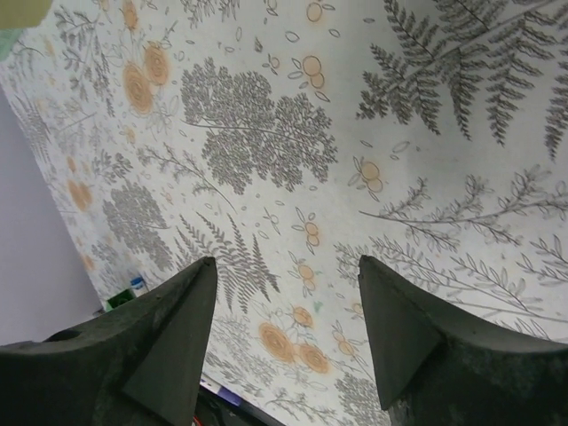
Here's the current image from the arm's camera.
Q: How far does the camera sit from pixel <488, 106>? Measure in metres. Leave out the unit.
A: 0.146
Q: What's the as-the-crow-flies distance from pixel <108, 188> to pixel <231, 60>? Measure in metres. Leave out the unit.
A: 0.273
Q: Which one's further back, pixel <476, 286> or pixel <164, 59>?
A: pixel <164, 59>
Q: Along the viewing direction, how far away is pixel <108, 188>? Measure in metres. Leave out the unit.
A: 0.435
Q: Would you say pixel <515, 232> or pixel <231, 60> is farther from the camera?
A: pixel <231, 60>
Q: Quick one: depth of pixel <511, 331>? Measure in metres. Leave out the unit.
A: 0.076
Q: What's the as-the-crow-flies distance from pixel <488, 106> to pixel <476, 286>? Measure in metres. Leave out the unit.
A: 0.084
